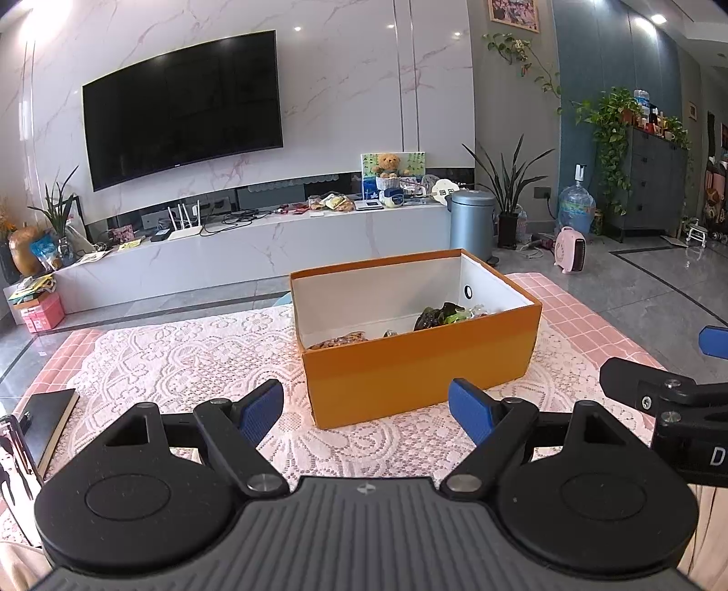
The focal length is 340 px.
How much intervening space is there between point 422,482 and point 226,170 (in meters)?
2.009

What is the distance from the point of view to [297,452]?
350 millimetres

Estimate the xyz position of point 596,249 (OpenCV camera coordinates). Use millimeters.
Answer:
(1647, -390, 2006)

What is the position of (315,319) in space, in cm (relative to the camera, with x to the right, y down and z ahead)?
(-8.1, 2.5, 54.4)

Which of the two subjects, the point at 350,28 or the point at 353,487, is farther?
the point at 350,28

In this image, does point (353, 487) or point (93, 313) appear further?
point (93, 313)

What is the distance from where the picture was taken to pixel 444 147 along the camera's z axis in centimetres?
191.5

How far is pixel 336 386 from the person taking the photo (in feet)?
1.149

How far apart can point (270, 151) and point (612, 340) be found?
72.10 inches

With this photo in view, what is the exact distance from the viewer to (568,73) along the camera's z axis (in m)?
1.735

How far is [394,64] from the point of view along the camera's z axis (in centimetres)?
161.6

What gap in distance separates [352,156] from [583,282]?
148.1 centimetres

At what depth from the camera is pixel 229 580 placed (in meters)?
0.037

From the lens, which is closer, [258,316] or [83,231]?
[258,316]

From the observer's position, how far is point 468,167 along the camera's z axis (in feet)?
6.568

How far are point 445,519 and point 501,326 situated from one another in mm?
353

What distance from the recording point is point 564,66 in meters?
1.706

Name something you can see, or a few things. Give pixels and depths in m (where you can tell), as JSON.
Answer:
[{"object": "grey bin", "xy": [471, 223], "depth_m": 1.672}, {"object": "dark snack packet", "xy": [439, 316]}, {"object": "orange cardboard box", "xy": [423, 368], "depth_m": 0.368}, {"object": "brownish snack bag", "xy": [338, 341]}, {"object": "black notebook", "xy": [49, 421]}, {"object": "lace-covered table", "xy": [181, 359]}]
